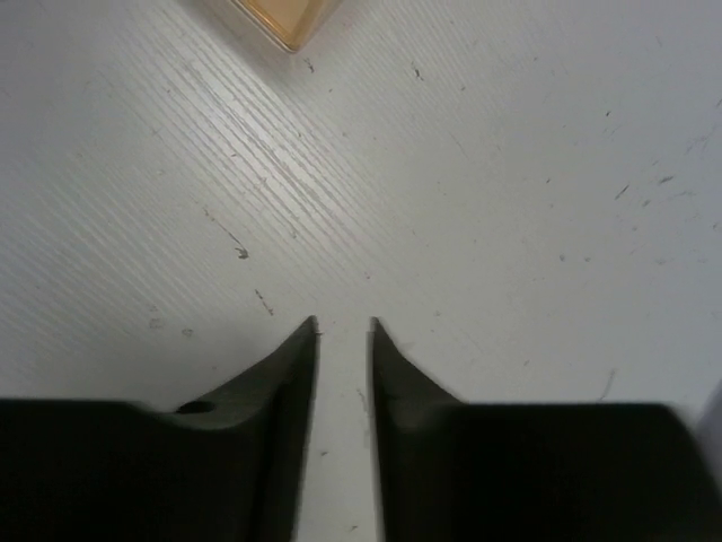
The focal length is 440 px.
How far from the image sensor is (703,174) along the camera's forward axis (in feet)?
1.088

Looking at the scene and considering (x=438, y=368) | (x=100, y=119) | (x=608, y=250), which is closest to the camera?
(x=100, y=119)

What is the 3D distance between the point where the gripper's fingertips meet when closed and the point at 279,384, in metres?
0.061

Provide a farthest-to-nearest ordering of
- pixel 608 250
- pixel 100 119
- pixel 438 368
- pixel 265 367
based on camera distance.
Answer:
pixel 608 250 > pixel 438 368 > pixel 100 119 > pixel 265 367

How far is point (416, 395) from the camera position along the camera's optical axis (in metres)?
0.083

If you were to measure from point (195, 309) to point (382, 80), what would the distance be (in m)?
0.158

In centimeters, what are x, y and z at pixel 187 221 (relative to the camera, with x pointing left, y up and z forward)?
(8.4, 2.7, 21.4)

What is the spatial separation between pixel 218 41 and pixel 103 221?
103 mm

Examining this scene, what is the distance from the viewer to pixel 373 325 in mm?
250

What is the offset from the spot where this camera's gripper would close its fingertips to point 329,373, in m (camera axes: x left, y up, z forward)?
(0.011, -0.036, 0.094)

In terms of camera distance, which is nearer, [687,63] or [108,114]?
[108,114]

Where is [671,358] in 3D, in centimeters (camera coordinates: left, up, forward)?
(-23.7, -6.2, 33.3)

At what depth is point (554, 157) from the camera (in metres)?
0.284

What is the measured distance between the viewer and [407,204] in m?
0.252

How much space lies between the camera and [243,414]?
70 millimetres

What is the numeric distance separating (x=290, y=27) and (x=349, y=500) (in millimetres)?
259

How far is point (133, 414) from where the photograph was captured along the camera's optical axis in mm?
40

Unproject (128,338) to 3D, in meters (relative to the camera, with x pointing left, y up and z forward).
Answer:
(0.111, -0.029, 0.209)

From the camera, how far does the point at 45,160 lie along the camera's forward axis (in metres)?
0.193

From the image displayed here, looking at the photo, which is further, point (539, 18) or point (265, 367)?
point (539, 18)

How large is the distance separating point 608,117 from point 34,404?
34.8 centimetres

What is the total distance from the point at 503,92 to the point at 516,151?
37 mm

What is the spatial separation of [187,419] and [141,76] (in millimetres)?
195

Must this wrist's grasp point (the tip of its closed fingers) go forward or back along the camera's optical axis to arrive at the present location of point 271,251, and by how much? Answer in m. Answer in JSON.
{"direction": "forward", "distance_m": 0.079}

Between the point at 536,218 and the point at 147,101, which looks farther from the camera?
the point at 536,218

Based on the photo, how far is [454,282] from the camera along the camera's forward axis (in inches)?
10.45

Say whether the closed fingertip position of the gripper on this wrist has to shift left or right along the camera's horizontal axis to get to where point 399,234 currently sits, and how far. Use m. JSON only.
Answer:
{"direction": "right", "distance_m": 0.028}
